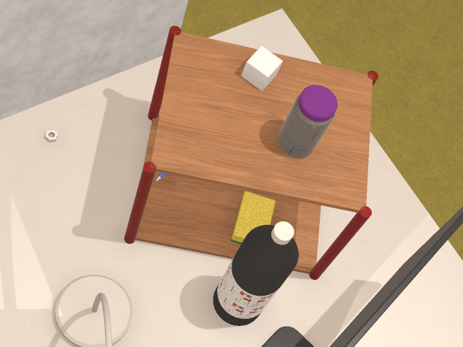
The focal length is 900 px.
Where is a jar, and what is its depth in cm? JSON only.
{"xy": [307, 121], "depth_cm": 130.6}
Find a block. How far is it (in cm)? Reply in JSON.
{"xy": [261, 68], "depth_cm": 141.2}
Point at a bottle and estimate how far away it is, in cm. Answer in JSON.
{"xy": [256, 273], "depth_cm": 134.5}
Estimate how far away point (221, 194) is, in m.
1.65
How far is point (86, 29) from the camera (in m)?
2.12
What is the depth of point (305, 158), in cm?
140.4
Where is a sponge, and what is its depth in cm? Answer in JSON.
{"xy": [252, 215], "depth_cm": 160.7}
